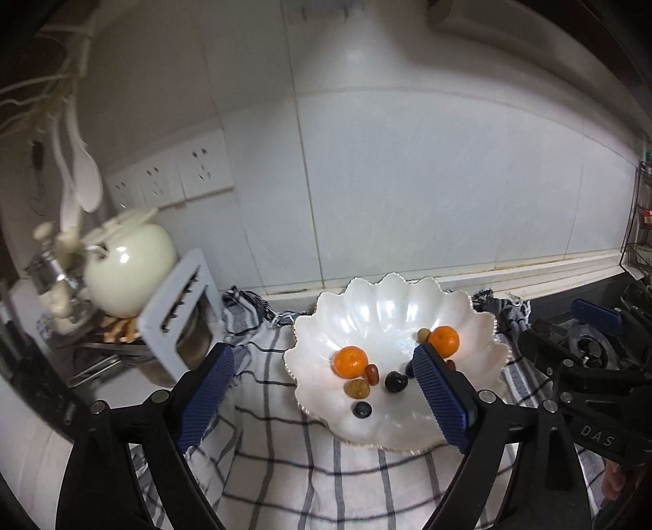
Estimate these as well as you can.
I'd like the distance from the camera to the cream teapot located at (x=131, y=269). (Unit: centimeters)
24.8
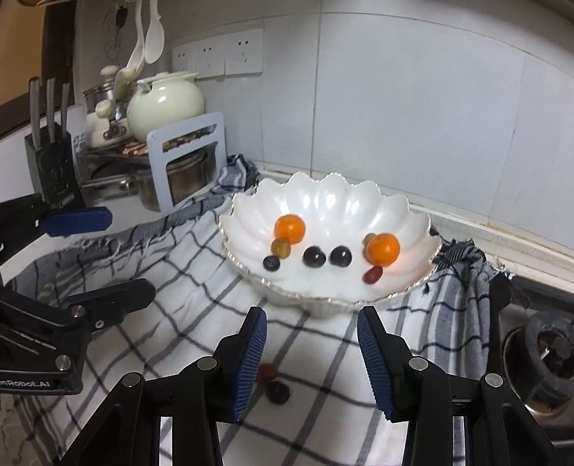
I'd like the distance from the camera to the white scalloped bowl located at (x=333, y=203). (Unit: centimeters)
43.7
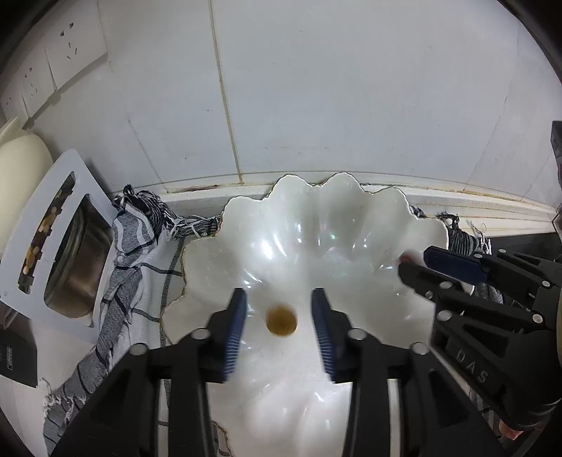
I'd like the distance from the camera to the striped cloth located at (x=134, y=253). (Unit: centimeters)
22.4
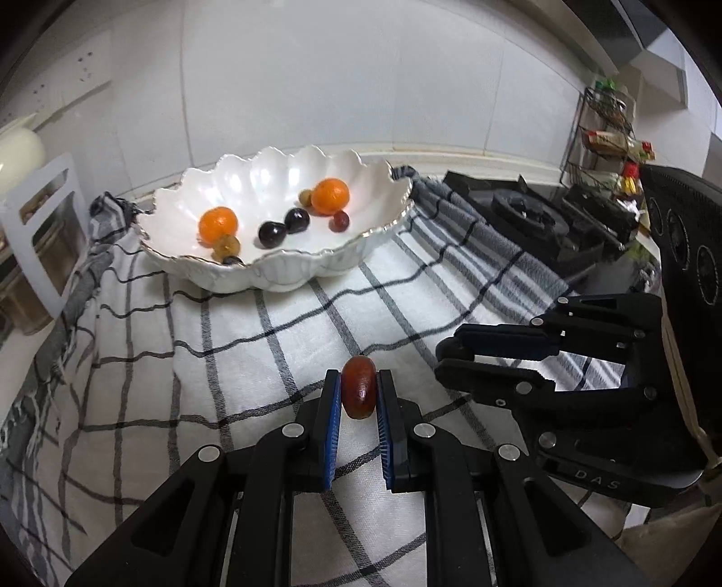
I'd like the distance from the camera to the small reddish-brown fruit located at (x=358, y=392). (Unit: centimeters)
11.3
